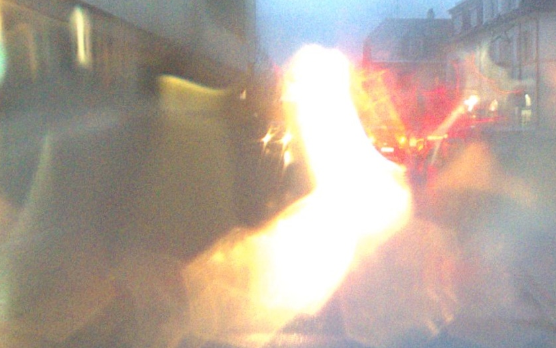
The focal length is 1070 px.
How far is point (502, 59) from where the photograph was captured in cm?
6390

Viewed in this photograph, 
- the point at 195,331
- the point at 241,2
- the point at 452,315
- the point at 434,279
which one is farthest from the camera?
the point at 241,2

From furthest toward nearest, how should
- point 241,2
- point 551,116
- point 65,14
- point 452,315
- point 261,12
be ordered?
point 551,116 > point 261,12 > point 241,2 > point 65,14 > point 452,315

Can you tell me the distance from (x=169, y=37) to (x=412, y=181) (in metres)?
18.1

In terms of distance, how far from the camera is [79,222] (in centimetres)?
1743

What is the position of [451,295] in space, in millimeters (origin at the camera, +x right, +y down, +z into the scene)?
(1605, 1079, 9876)

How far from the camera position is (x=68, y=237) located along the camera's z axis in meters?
17.0

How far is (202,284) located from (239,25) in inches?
1407

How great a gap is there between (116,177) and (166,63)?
13.3 feet

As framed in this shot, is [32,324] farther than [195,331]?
Yes

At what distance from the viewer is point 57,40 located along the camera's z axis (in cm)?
2595

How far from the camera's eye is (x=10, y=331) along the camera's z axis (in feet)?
26.7

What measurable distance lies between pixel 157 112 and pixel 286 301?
1092 inches

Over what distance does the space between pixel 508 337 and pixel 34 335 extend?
11.3 feet

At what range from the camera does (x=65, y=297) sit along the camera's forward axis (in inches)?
397

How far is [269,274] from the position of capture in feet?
36.8

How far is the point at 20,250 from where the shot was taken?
15.0 meters

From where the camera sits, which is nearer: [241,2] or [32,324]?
[32,324]

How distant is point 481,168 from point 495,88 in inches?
1580

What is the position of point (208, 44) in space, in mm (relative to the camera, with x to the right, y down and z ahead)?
(-2354, -4184, 36504)

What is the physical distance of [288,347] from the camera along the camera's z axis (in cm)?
760

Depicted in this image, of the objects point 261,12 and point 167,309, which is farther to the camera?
point 261,12

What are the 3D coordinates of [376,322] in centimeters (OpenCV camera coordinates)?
(79, 112, 852)
